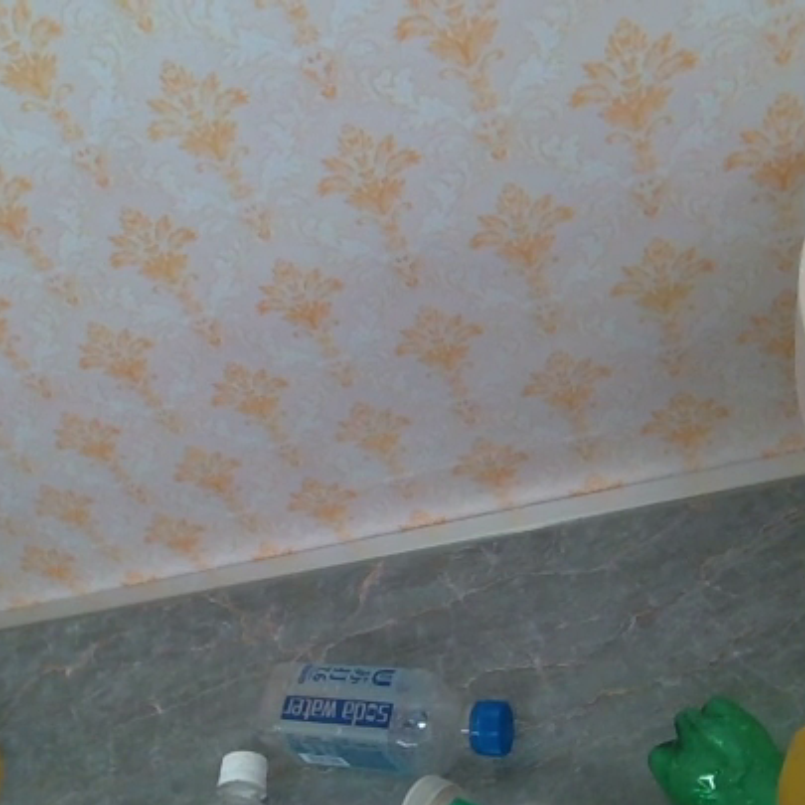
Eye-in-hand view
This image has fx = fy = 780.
1. Looking from the camera, where would a wedge on the cap located at x=489, y=714 stop it from drifting sideways into the blue-labelled bottle located at x=344, y=716, left or right?
left
2. If you reflected this image in a mirror held along its side edge, would the reflection show the green bottle located at x=720, y=770 to the right or left of the blue-labelled bottle located at x=344, y=716?
left
3. From the camera's view, is the claim 'the cap located at x=489, y=714 is not right of the green bottle located at x=720, y=770' mistaken?
no
